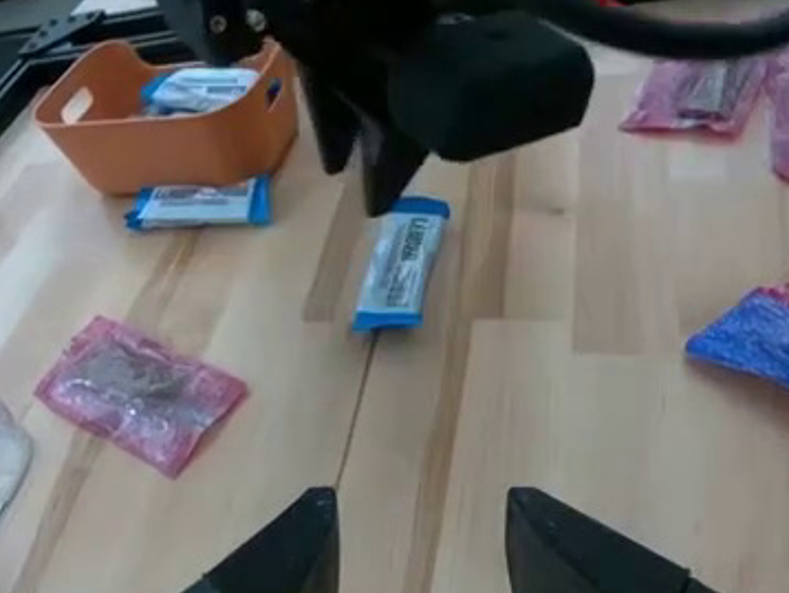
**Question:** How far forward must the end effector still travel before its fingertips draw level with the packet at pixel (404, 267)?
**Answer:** About 0.245m

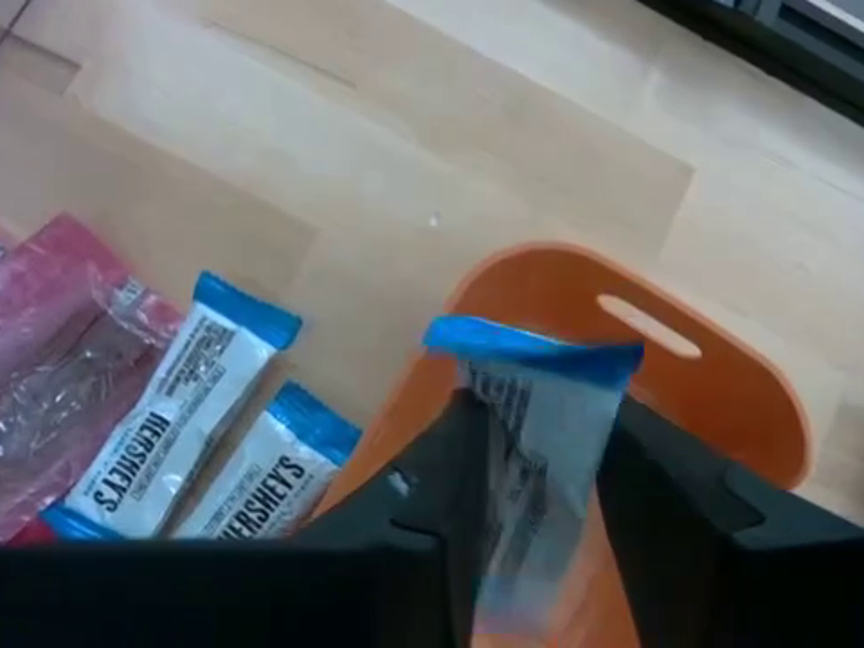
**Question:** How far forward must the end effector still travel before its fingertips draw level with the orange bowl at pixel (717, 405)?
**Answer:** About 0.057m

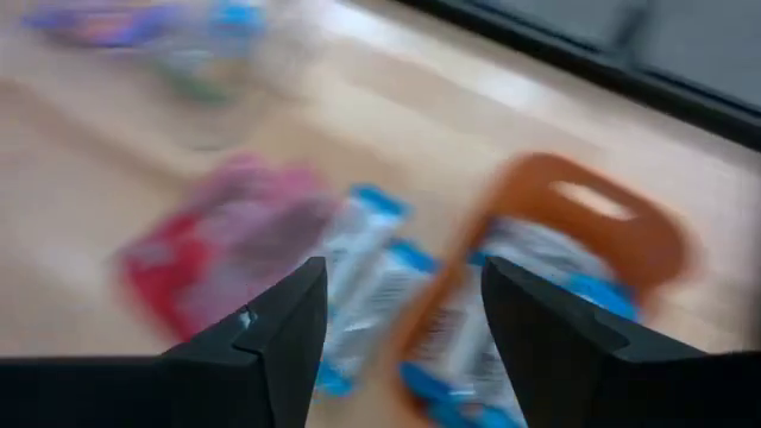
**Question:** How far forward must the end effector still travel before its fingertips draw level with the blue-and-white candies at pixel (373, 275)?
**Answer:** About 0.103m

